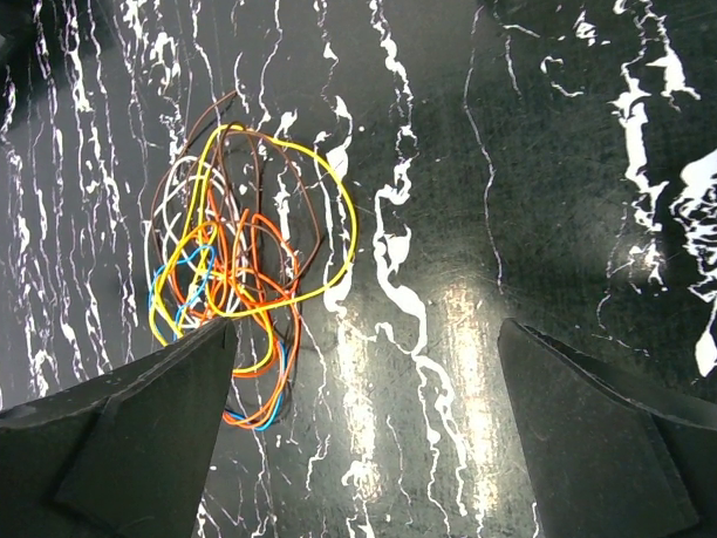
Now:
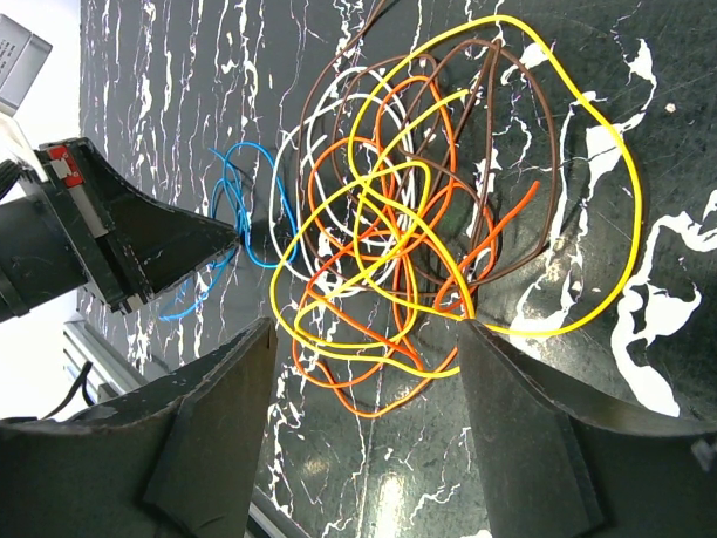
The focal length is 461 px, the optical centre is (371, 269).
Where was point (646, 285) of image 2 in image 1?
[383, 236]
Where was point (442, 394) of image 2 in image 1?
[299, 372]
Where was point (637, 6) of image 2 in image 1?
[329, 79]
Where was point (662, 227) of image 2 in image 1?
[380, 197]
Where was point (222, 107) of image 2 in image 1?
[93, 219]
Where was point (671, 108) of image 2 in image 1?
[362, 129]
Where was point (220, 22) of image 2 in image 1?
[79, 155]
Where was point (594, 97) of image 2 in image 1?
[325, 134]
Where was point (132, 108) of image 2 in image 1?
[12, 247]
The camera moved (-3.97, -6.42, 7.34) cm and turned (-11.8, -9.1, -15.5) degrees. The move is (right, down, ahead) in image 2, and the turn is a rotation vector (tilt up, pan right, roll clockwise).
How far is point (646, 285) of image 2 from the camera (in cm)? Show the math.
In image 1: (383, 236)
Lens distortion: small
Without the rotation = (383, 236) rotated by (11.8, 9.1, 15.5) degrees = (481, 152)
Disparity in x = 481 − 646 = -165 px
Pixels from centre = 481 − 371 = 110 px
Depth = (focal length × move right − pixels from centre × move ahead) / disparity = (461 × (-3.97) − 110 × 7.34) / (-165) = (-1830.17 − 807.4) / (-165) = -2637.57 / (-165) = 16.0 cm
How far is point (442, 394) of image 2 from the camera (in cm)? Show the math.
In image 1: (299, 372)
Lens distortion: small
Without the rotation = (299, 372) rotated by (11.8, 9.1, 15.5) degrees = (361, 263)
Disparity in y = 263 − 394 = -131 px
Pixels from centre = 263 − 269 = -6 px
Depth = (focal length × move down − pixels from centre × move ahead) / disparity = (461 × (-6.42) − (-6) × 7.34) / (-131) = (-2959.62 − (-44.04)) / (-131) = -2915.58 / (-131) = 22.3 cm
